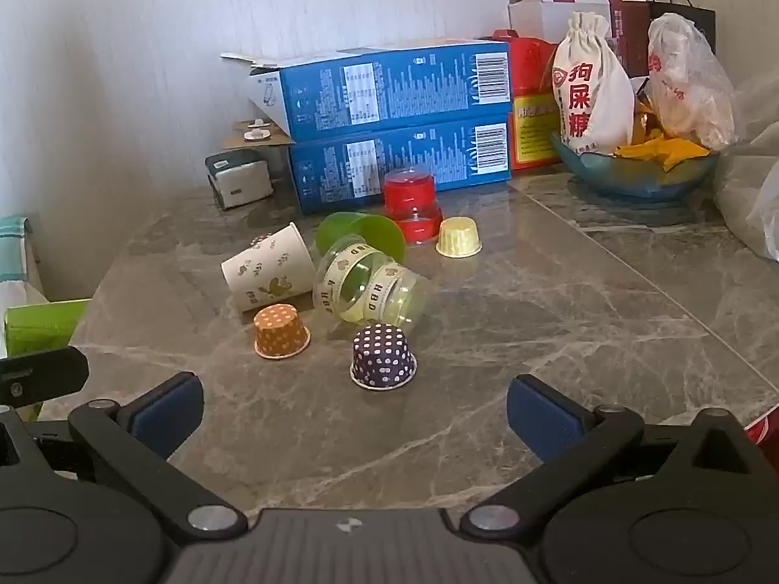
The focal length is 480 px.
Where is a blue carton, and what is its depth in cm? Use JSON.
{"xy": [338, 173], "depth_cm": 65.0}
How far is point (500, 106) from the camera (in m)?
0.64
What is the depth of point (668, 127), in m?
0.50
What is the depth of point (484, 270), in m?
0.48
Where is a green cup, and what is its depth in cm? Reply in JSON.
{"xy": [378, 231], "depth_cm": 45.6}
